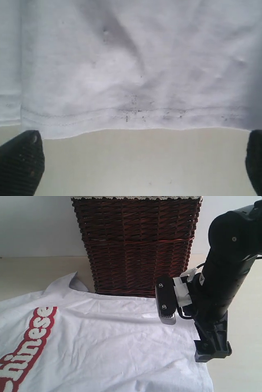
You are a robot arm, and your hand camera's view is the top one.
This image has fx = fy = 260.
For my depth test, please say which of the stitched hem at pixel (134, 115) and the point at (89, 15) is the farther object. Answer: stitched hem at pixel (134, 115)
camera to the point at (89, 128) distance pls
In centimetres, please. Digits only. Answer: 23.3
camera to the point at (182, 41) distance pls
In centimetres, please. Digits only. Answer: 20.7
